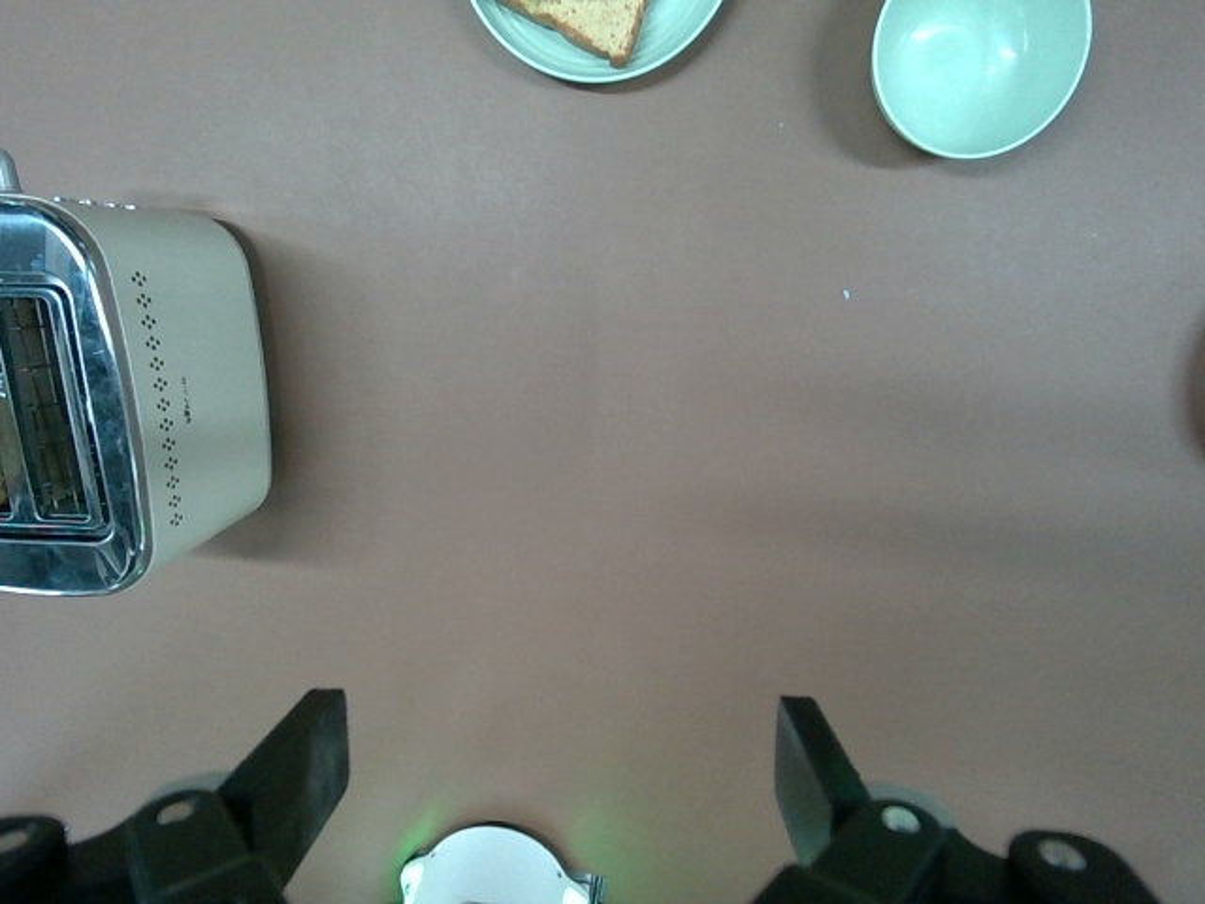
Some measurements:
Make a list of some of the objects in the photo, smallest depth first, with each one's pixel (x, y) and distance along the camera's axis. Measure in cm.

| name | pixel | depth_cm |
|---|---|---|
| white toaster | [134, 417] | 44.4 |
| mint green bowl | [953, 78] | 50.4 |
| mint green plate | [671, 27] | 50.9 |

